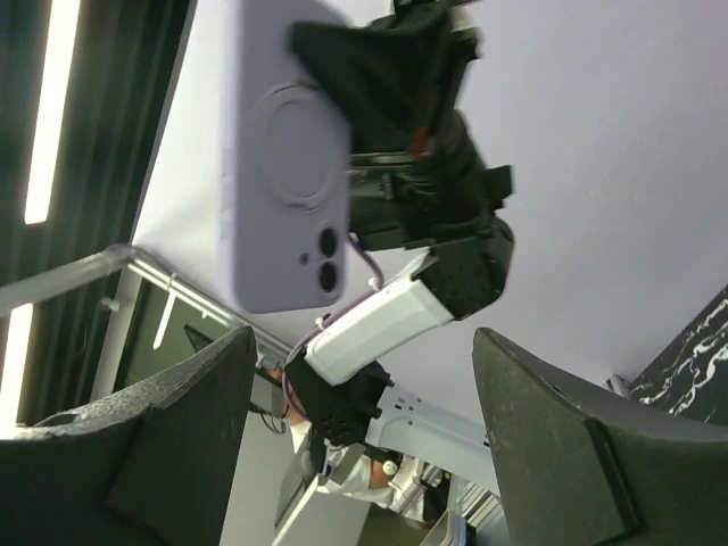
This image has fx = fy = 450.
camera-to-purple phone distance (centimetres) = 19.9
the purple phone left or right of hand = left
